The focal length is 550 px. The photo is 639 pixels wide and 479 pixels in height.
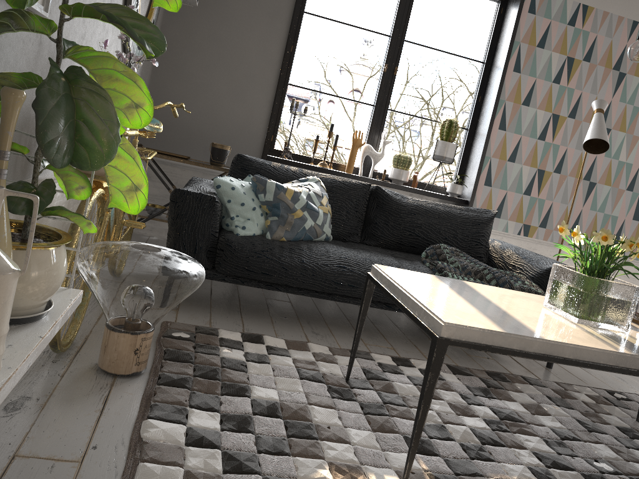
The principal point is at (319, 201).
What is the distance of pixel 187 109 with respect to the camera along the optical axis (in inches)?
164

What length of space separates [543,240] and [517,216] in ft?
1.15

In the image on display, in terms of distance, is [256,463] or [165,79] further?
[165,79]

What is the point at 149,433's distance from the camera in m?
1.54

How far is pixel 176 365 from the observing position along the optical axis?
202 centimetres

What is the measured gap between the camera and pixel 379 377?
234 cm

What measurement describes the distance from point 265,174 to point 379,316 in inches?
43.9

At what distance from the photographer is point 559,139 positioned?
4.78 meters

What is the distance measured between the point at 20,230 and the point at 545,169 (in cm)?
441

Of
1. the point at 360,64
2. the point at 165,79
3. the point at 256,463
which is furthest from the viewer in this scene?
the point at 360,64

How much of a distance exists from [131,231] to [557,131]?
359cm

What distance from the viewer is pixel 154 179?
4193 mm

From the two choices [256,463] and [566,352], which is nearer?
[256,463]

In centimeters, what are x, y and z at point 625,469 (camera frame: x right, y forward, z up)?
(111, 200, -97)

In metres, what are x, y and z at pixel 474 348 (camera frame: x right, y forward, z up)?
(0.44, 1.55, -0.41)

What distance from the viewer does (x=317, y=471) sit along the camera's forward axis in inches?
60.8

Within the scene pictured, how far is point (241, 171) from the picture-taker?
3236mm

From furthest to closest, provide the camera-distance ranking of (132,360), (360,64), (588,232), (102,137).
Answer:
(360,64)
(588,232)
(132,360)
(102,137)

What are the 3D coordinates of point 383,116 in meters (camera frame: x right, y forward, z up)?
(0.54, 4.66, 0.72)

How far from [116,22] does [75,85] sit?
6.5 inches

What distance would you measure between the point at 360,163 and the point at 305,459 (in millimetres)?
3182

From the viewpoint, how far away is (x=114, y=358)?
186cm

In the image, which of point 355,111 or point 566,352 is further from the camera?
point 355,111
